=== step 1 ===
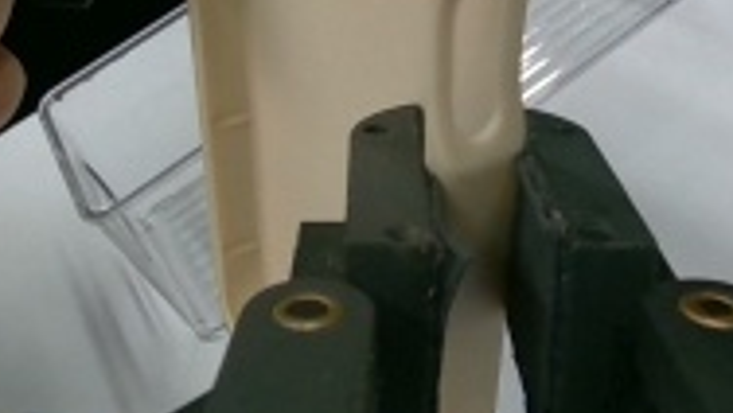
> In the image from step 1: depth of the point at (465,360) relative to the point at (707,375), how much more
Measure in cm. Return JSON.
{"result_cm": 3.5}
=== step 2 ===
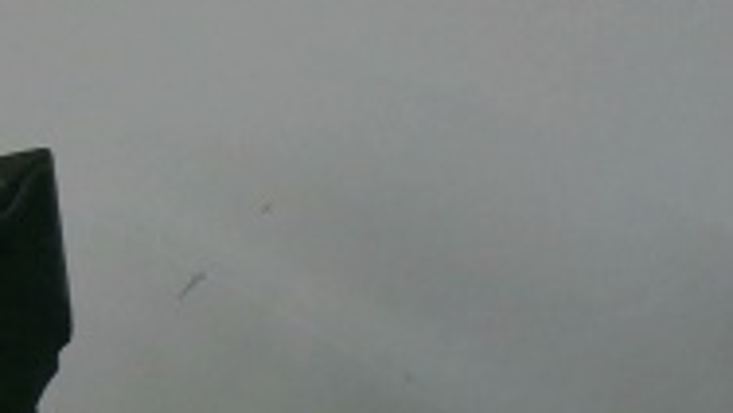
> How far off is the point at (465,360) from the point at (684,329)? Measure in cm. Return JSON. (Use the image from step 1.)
{"result_cm": 3.4}
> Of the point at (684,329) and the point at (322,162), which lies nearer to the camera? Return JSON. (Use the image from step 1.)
{"result": "point at (684,329)"}
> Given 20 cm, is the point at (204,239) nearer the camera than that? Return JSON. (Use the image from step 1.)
{"result": false}
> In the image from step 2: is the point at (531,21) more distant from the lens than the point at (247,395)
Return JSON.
{"result": true}
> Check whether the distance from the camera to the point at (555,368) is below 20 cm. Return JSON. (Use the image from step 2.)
{"result": true}
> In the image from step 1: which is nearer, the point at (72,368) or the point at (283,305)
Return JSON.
{"result": "point at (283,305)"}
